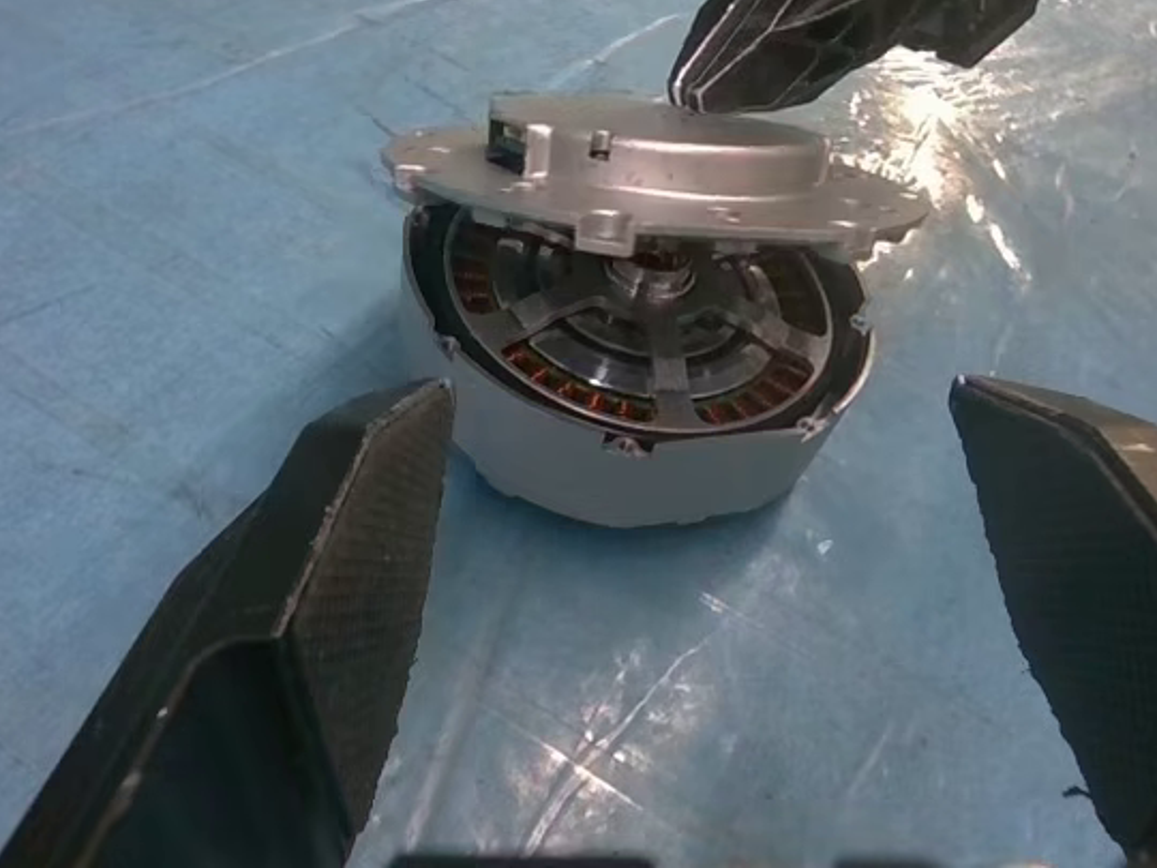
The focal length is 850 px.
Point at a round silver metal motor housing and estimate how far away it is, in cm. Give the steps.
Pixel: (648, 373)
Edge pixels: (405, 277), (872, 354)
Size in pixels = sqrt((872 - 405)^2 + (354 - 277)^2) = 473 px
True size: about 8.8 cm
Depth = focal length * true size / size in pixels = 850 * 8.8 / 473 = 15.8 cm
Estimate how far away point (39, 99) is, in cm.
21.7
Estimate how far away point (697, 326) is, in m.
0.159
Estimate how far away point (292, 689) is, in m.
0.061
